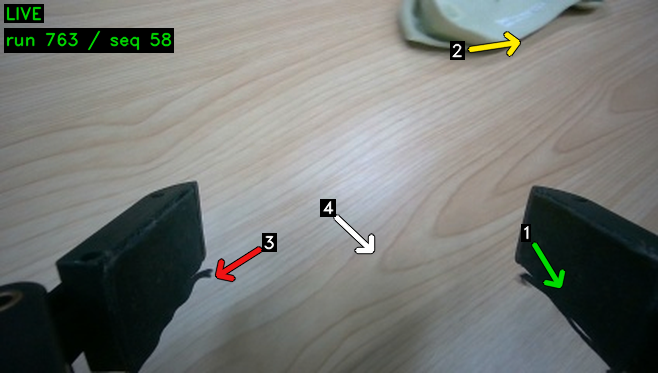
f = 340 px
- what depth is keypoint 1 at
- Roughly 7.9cm.
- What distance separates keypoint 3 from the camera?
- Looks like 12.1cm.
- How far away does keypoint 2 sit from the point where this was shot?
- The depth is 22.6cm.
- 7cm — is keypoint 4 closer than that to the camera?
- No
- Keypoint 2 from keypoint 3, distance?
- 23.6cm or so.
